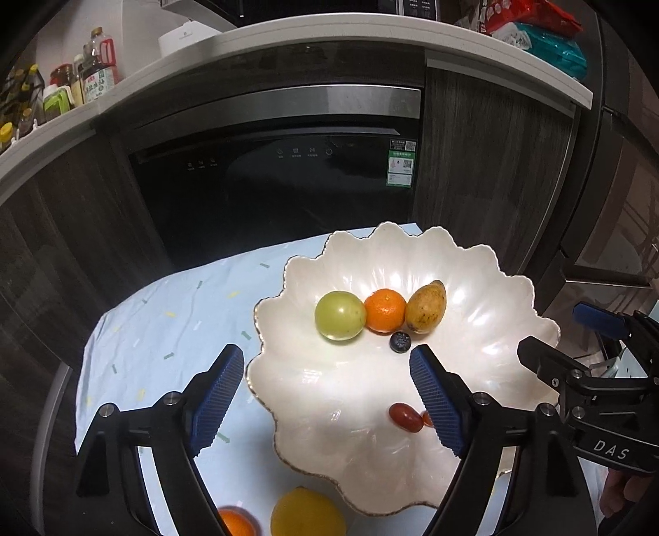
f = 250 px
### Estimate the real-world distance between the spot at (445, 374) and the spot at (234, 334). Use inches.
9.3 inches

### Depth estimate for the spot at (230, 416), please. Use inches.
8.0 inches

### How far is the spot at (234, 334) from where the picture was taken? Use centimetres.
26.8 centimetres

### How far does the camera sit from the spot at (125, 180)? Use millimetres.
417 millimetres

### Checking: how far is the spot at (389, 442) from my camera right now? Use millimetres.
175 millimetres

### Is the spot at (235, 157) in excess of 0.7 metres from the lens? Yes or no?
no

